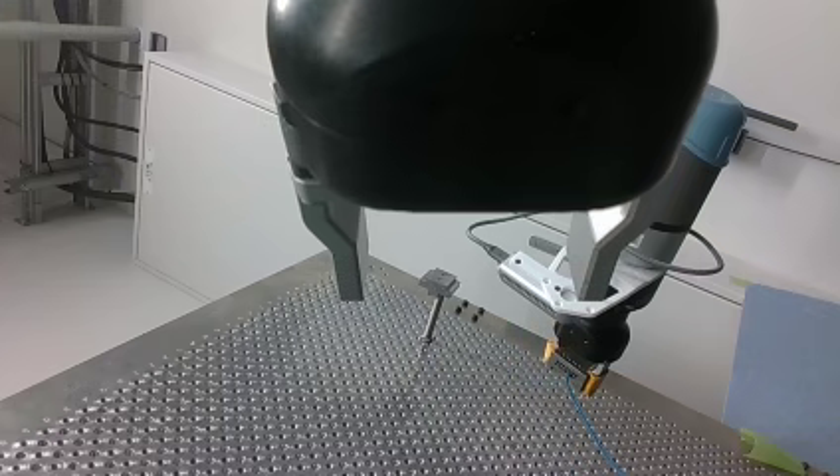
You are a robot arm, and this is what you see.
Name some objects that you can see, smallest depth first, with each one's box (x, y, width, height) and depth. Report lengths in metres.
- blue panel: [723, 286, 117, 188], 1.013 m
- white cabinet: [135, 54, 188, 245], 1.830 m

